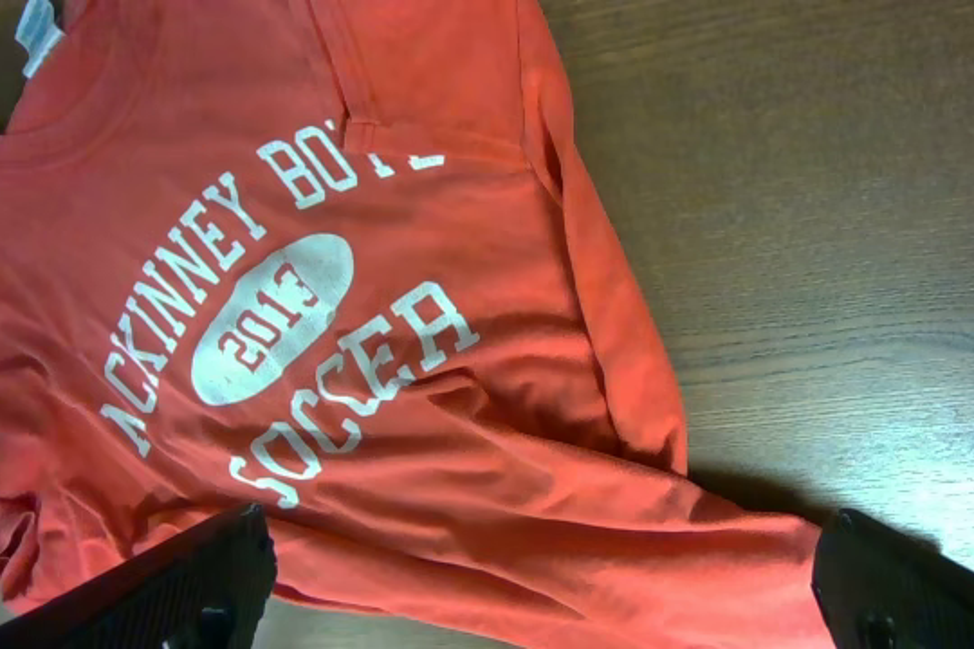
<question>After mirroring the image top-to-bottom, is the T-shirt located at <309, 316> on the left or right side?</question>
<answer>Left.</answer>
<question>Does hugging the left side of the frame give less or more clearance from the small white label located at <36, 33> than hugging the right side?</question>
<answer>Less.</answer>
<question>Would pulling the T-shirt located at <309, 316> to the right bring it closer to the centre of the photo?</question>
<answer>Yes.</answer>
